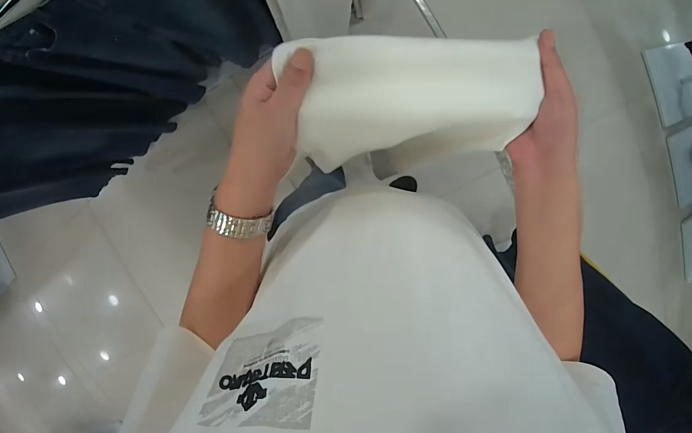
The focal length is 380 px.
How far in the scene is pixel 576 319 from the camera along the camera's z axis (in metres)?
0.346

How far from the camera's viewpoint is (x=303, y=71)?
303 millimetres

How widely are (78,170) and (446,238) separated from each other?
1321 mm

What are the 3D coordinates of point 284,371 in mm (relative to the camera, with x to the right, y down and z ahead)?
(-39, 98, 221)

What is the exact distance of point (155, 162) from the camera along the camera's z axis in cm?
140.8

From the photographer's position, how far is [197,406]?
223 millimetres

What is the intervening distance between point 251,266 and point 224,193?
9.0 centimetres

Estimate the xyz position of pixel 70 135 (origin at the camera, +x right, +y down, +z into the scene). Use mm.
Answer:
(-965, -315, 1040)

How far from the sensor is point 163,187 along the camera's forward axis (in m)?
1.431

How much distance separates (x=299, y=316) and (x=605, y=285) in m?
0.785

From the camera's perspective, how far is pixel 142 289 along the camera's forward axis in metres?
1.525

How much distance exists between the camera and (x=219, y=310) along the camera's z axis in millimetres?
358

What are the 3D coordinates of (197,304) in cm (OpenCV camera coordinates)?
(-15.5, 9.0, 36.0)

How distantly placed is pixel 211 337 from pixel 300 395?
0.619ft

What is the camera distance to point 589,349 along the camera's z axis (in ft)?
2.099

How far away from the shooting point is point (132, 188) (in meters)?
1.432

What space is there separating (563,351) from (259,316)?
0.326 m

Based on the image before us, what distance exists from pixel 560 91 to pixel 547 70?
0.022 m
